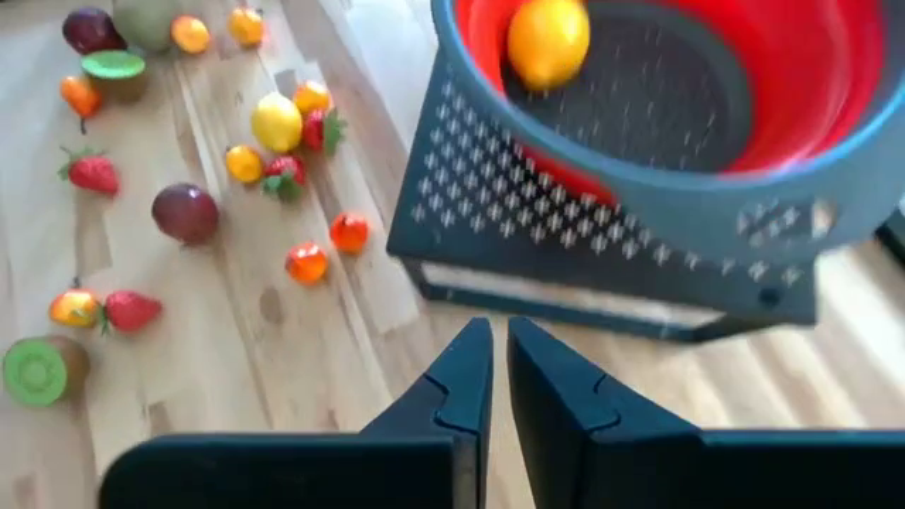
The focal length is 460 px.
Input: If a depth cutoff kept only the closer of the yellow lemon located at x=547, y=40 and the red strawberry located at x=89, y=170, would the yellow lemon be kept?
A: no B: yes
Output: B
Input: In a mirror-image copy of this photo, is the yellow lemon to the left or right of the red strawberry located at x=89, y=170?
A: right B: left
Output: B
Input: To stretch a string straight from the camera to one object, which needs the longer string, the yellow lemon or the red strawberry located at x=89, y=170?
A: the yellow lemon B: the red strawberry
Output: B
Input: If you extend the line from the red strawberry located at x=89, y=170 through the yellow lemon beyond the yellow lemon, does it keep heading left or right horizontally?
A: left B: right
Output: B
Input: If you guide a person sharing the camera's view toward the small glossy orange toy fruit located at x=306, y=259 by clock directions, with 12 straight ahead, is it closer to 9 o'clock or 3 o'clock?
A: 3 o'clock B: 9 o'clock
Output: B
